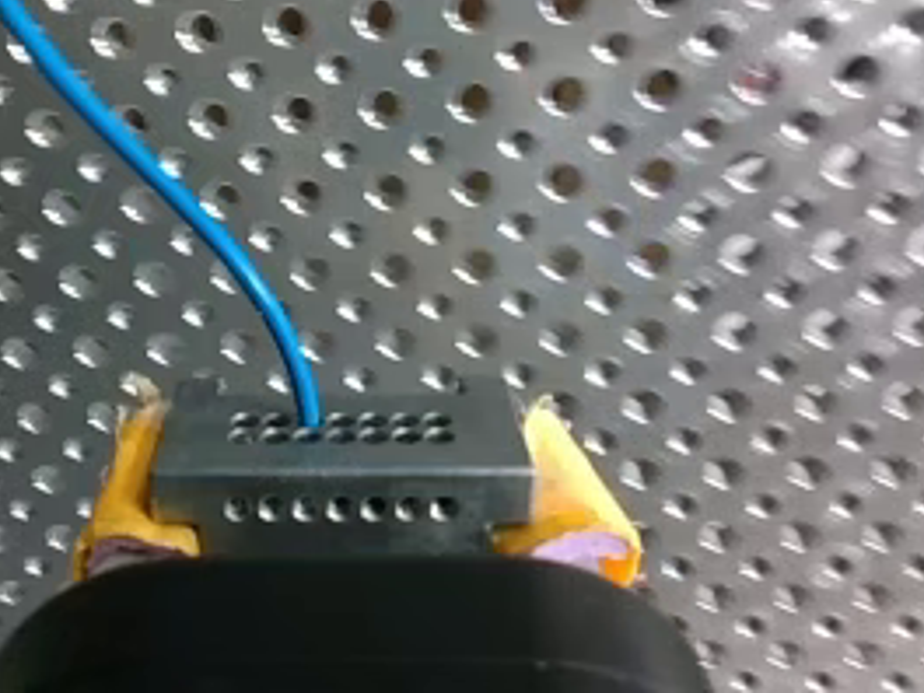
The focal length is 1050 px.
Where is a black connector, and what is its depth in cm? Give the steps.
Position in the image: (341, 467)
Opposite edges: (152, 467), (530, 467)
Size in the image = 530 − 152 = 378 px
Real size ≈ 4.0 cm
Distance = focal length × real size / size in the image = 1050 × 4.0 / 378 = 11.1 cm
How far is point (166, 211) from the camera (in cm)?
25.8
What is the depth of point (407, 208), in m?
0.25
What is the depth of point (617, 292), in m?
0.26
